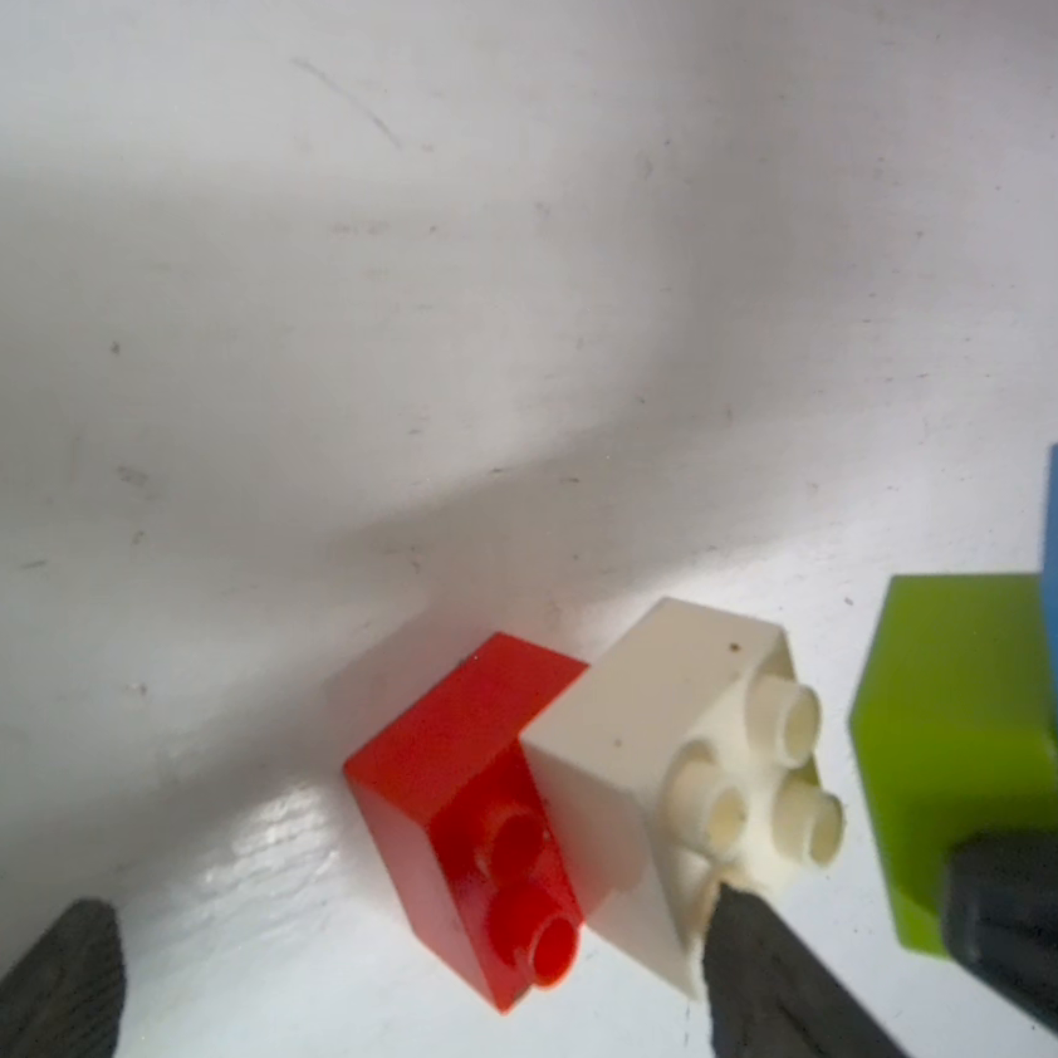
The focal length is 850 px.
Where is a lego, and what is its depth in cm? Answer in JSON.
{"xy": [444, 789], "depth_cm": 10.0}
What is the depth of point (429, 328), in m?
0.113
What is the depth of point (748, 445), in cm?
15.5
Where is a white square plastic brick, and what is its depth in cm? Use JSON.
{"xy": [670, 752], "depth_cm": 9.2}
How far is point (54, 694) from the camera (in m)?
0.091
